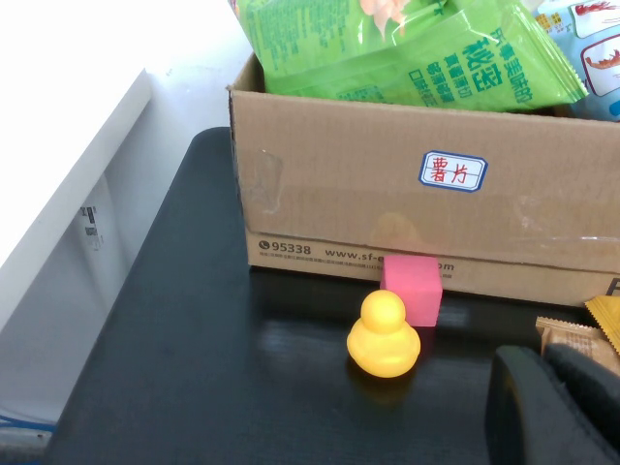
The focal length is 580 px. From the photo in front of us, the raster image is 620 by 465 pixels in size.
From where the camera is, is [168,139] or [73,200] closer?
[73,200]

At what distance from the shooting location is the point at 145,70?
591mm

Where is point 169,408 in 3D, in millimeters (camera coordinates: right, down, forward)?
(-82, 101, 352)

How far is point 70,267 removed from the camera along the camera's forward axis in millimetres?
648

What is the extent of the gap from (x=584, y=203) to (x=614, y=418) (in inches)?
12.02

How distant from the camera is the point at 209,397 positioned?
1.177 feet

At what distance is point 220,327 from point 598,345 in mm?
245

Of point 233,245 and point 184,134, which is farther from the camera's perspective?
point 184,134

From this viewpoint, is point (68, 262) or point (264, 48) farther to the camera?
point (68, 262)

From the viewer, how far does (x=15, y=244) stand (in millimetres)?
383

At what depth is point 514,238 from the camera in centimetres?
38.8

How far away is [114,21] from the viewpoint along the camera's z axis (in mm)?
567

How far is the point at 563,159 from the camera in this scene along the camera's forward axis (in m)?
0.345

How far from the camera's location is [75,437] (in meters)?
0.338

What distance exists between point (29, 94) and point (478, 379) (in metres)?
0.462

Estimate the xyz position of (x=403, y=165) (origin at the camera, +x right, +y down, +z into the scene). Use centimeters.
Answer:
(6.1, -4.7, 36.6)

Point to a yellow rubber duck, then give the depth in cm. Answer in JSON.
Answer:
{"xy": [385, 334], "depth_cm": 36.8}

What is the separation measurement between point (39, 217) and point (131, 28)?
24.9 cm
